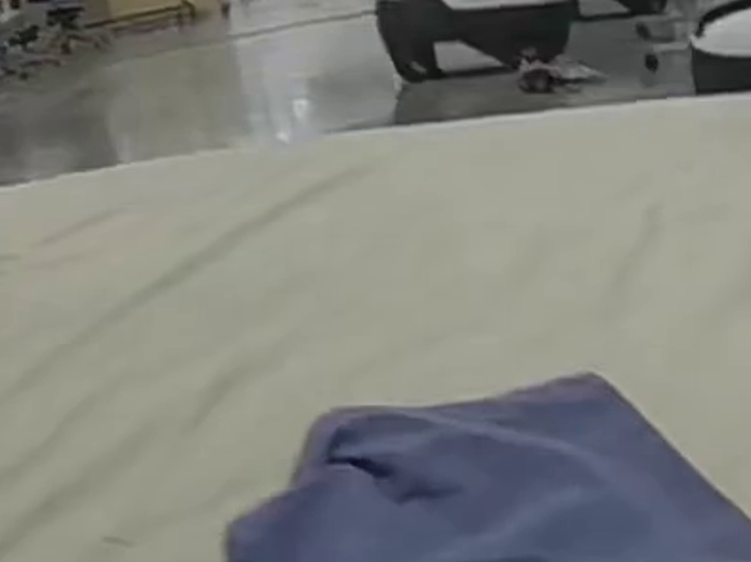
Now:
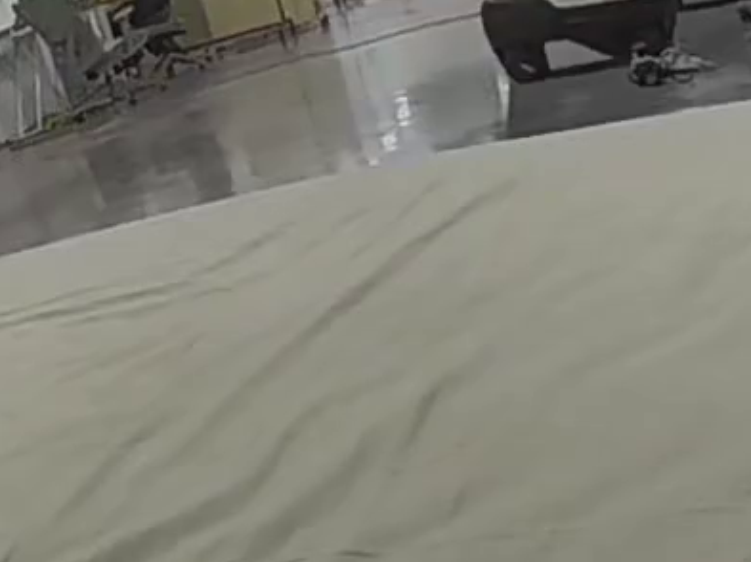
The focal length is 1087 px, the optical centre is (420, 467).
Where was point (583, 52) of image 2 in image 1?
[474, 55]
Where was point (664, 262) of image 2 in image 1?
[492, 257]
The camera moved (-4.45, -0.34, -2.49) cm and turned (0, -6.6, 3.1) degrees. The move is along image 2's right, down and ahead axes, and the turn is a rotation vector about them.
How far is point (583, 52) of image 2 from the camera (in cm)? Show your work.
In image 1: (474, 55)
Lens distortion: too large to triangulate
Depth ≈ 390.5 cm
